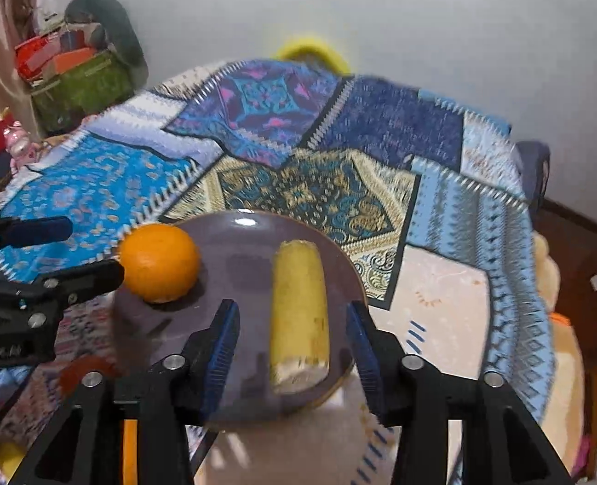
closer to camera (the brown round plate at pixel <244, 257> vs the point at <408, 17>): The brown round plate at pixel <244, 257>
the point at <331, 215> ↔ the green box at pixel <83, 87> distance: 1398 mm
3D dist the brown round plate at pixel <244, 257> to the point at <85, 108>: 1377 mm
